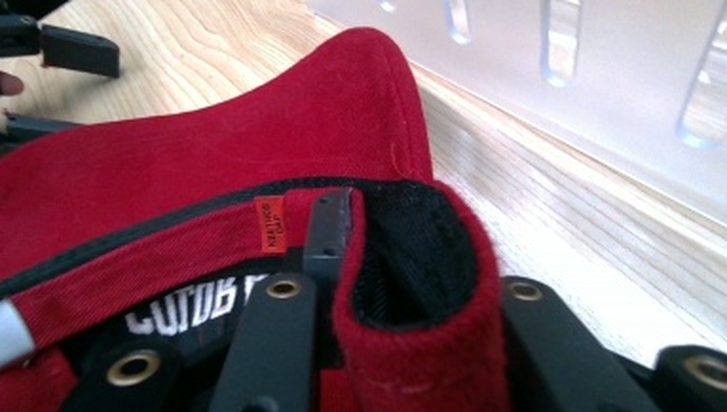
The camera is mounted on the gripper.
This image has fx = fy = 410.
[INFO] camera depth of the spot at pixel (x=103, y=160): 188 mm
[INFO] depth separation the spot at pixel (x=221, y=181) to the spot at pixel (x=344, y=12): 31 mm
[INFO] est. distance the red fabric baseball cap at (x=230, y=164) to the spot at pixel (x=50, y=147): 90 mm
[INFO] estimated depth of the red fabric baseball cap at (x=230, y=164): 181 mm
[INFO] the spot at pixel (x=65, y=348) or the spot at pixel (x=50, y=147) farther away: the spot at pixel (x=50, y=147)
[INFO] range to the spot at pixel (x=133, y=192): 180 mm
